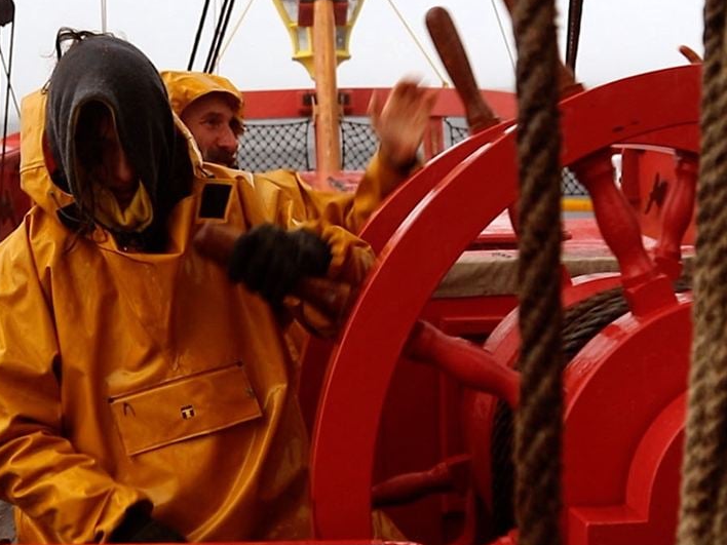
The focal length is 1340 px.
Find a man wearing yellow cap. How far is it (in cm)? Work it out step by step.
Position in the image: (338, 207)
Edges: (173, 108), (417, 163)
Apparent span = sqrt((417 - 173)**2 + (163 - 108)**2) = 250 px
Physical span ~ 54.8 cm
Distance from the camera = focal length * physical span / apparent span = 1340 * 54.8 / 250 = 293.7 cm
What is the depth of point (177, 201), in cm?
262.8
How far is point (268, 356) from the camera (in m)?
2.718
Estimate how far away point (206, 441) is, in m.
2.606
